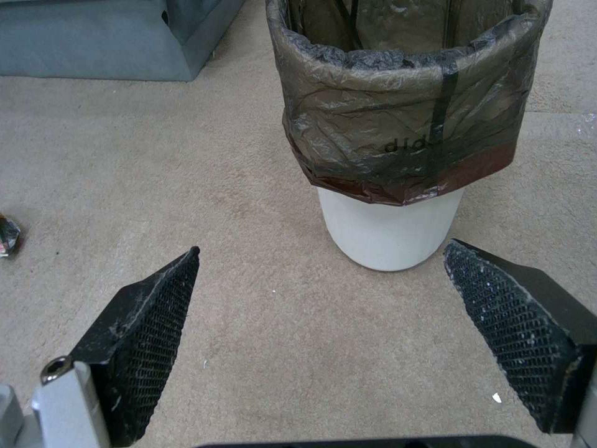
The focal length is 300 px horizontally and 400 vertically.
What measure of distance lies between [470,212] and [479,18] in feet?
0.630

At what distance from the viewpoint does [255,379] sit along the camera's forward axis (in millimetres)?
385

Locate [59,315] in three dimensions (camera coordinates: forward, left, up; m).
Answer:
(0.509, 0.407, -0.113)

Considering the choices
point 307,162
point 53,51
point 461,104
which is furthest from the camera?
point 53,51

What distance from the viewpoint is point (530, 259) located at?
15.17 inches

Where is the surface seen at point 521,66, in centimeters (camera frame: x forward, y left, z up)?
(23.6, -17.6, 9.5)

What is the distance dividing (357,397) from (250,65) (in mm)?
665

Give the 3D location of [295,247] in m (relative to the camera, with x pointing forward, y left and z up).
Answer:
(0.462, 0.004, -0.023)

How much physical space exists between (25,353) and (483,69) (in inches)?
26.96

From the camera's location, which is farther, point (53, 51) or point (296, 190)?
point (53, 51)

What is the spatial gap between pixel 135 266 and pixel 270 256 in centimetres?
25.2

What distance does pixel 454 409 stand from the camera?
346mm

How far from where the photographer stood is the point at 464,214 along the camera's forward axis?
1.427 feet

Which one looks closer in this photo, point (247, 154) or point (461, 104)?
point (461, 104)

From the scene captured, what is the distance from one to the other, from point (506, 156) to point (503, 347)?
25.5 cm

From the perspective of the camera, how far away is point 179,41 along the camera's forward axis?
70.2 cm

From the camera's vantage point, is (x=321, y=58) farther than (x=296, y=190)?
No

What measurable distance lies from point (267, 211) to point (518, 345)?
0.460 m

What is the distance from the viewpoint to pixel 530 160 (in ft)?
1.519

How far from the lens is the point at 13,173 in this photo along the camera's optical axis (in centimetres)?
73.9

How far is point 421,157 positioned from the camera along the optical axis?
0.914 feet

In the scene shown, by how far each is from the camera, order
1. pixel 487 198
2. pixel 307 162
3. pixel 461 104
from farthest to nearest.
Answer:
pixel 487 198 → pixel 307 162 → pixel 461 104

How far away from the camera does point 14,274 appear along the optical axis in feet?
1.895
